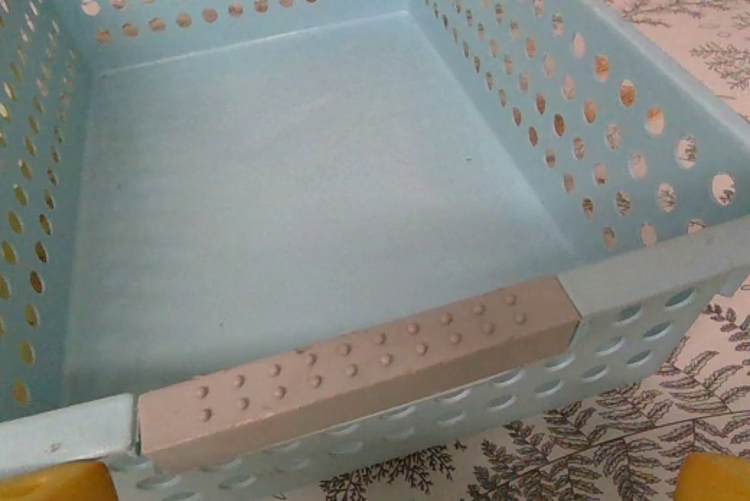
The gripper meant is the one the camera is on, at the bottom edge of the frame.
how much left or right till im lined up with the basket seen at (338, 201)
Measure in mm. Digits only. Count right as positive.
-22

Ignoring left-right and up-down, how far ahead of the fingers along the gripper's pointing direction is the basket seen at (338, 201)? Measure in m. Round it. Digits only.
0.16

